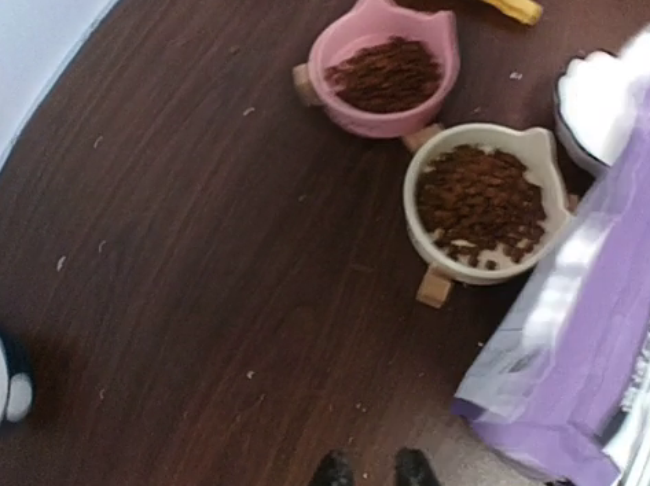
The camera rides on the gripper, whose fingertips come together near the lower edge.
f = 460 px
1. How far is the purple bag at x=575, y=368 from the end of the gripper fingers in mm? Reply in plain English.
Looks like 59 mm.
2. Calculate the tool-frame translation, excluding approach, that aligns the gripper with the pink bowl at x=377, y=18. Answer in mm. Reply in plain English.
It's 2 mm right and 103 mm up in the gripper's frame.
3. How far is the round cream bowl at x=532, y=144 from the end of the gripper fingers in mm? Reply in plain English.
Looks like 313 mm.
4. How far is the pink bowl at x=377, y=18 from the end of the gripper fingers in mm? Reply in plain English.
Looks like 404 mm.
